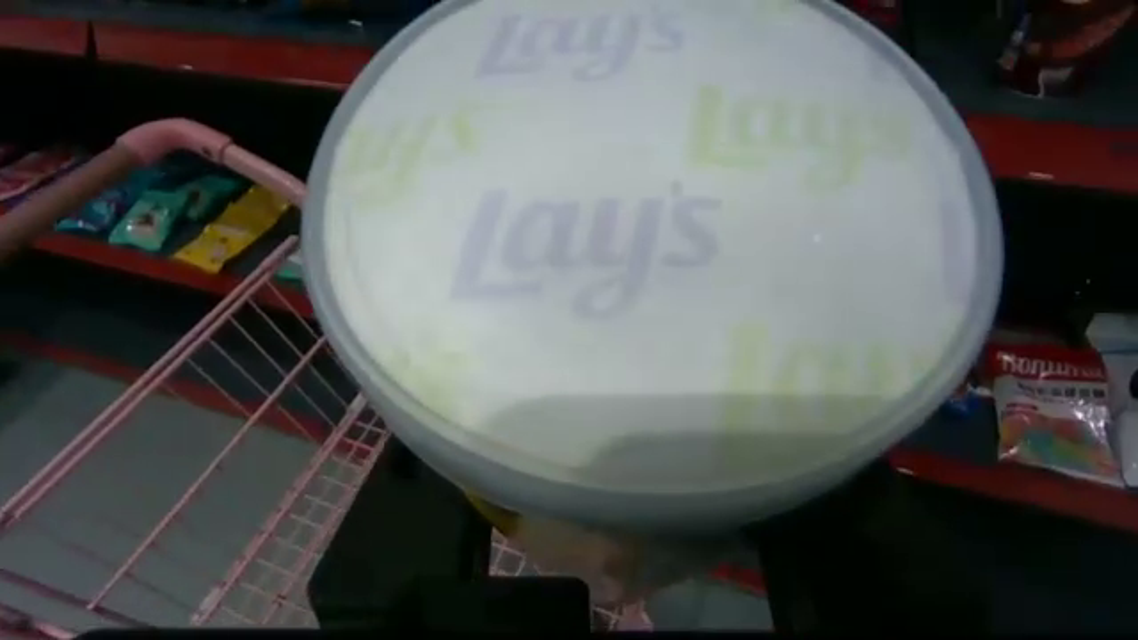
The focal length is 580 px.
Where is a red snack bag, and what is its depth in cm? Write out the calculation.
Pixel: (1049, 379)
Edges: (1042, 345), (1060, 472)
Apparent span = sqrt((1060 - 1042)^2 + (472 - 345)^2) = 128 px
Real span ≈ 15.9 cm
Distance from the camera = focal length * real span / apparent span = 580 * 15.9 / 128 = 72.0 cm
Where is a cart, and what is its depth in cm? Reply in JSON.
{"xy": [84, 512], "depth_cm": 130.3}
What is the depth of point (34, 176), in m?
1.184
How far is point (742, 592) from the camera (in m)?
1.035
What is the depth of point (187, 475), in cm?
131.5
